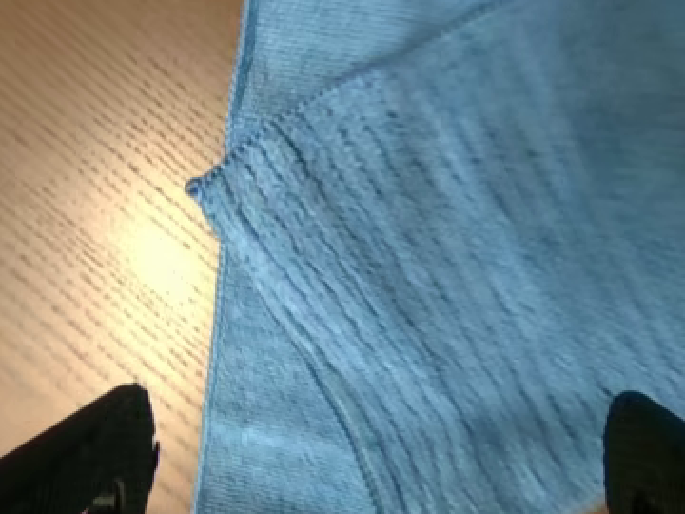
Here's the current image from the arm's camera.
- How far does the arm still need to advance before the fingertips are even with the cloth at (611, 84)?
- 10.4 centimetres
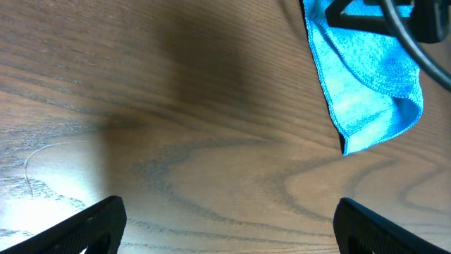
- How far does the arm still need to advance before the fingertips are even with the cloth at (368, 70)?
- 18.6 centimetres
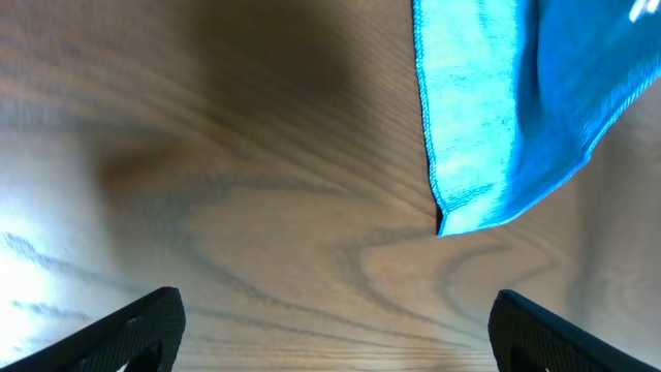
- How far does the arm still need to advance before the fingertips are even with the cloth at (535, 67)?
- 23.4 centimetres
